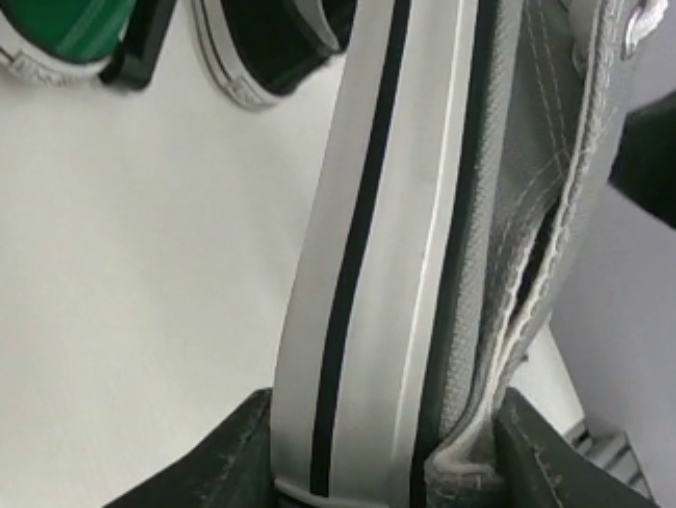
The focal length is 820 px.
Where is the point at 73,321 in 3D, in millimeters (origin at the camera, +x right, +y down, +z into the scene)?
(-128, 33, 399)

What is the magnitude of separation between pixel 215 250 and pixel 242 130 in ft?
0.330

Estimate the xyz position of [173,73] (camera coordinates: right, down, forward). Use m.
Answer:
(-0.102, -0.111, 0.518)

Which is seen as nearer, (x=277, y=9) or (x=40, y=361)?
(x=40, y=361)

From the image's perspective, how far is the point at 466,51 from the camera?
129 millimetres

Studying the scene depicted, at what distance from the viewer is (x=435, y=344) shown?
0.122m

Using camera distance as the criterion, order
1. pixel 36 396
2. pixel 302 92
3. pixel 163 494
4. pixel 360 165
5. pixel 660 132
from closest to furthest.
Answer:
pixel 163 494 → pixel 360 165 → pixel 36 396 → pixel 660 132 → pixel 302 92

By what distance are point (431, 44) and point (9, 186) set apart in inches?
12.75

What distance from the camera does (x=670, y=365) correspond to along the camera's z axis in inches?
30.51

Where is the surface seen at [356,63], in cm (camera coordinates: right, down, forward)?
(0.3, -3.1, 13.4)

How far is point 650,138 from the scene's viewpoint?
426 millimetres

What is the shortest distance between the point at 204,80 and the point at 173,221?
115 millimetres

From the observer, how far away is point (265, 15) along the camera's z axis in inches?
20.91

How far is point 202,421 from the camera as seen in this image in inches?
17.03

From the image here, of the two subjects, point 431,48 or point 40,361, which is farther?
point 40,361

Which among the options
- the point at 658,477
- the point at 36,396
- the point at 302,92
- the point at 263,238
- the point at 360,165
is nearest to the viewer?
the point at 360,165

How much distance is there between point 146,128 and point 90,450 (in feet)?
0.640

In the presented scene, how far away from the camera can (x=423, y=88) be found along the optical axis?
128 millimetres

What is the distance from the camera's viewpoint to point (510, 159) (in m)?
0.136

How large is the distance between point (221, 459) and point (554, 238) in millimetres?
68

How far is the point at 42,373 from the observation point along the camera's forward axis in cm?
37.6

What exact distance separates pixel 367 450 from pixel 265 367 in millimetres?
366

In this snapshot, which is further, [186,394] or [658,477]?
[658,477]
